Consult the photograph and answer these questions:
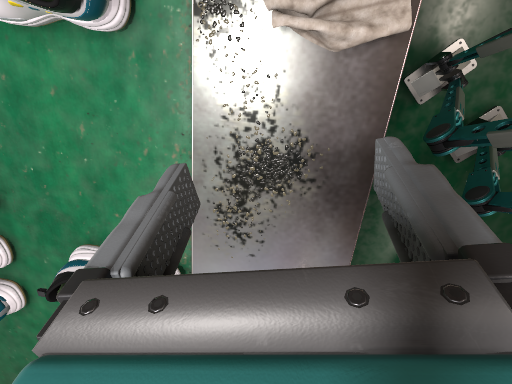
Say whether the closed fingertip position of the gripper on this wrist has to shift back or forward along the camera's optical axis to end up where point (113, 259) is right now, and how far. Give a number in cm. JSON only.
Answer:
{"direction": "back", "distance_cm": 5.6}

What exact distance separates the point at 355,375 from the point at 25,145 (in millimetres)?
620

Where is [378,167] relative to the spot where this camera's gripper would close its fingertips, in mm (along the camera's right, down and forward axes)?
(44, -2, -19)

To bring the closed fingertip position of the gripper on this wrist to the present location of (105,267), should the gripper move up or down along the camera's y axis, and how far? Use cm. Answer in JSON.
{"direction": "down", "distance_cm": 3.3}

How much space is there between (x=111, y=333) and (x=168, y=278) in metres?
0.016

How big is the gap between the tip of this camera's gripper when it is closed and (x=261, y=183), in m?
0.304

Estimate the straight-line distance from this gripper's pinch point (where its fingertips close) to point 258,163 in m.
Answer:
0.294

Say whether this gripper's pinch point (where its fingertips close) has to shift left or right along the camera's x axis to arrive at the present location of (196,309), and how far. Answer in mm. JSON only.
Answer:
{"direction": "left", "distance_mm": 25}

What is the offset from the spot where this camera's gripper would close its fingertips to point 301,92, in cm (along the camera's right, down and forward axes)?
(5.0, -12.8, 24.5)

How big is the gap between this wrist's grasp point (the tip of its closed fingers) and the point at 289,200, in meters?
0.313

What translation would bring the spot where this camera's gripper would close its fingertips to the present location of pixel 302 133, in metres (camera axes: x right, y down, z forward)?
(0.055, -0.076, 0.266)

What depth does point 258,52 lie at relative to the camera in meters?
0.386

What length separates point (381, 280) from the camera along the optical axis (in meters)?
0.060

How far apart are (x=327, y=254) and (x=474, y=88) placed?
966 mm

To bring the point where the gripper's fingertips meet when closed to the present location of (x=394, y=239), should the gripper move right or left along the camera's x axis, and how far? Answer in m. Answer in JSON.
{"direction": "right", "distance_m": 0.042}

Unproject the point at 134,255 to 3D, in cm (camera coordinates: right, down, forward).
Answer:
(-4.1, 2.2, 9.9)

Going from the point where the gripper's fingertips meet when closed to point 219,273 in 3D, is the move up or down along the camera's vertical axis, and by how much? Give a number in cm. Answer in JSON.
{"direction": "down", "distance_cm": 2.9}

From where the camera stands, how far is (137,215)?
11.7 cm

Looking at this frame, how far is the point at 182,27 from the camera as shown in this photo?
0.391m

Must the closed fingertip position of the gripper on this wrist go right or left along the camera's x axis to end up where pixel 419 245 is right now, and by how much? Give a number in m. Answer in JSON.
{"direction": "right", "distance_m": 0.040}
